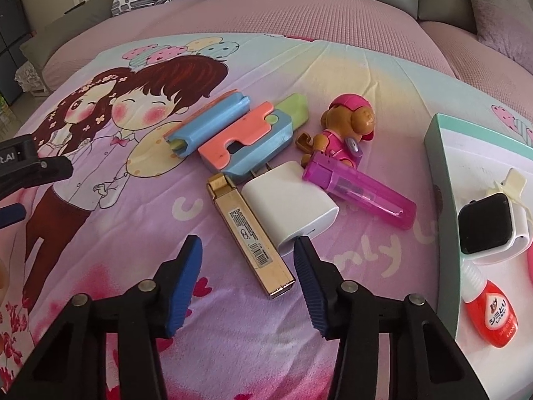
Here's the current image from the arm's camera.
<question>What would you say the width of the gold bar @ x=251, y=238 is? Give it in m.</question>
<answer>0.015 m</answer>
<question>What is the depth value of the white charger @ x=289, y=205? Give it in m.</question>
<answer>0.125 m</answer>
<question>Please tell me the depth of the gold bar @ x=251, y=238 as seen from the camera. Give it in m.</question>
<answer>0.122 m</answer>
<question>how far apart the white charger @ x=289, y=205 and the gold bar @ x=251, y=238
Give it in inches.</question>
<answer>1.1 in</answer>
